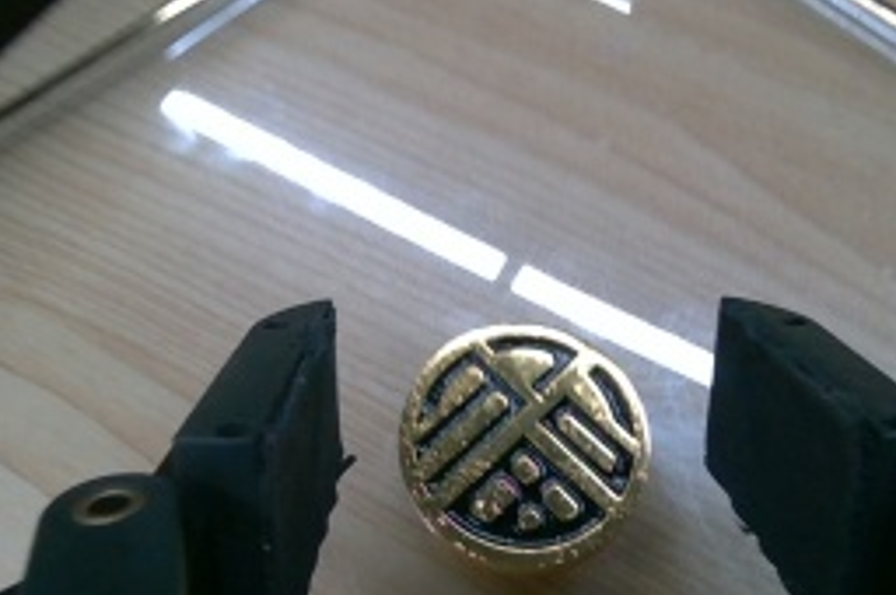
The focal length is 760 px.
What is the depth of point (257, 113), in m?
0.162
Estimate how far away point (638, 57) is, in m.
0.165
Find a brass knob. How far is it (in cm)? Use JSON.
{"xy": [526, 446], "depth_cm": 11.8}
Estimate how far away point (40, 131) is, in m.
0.161
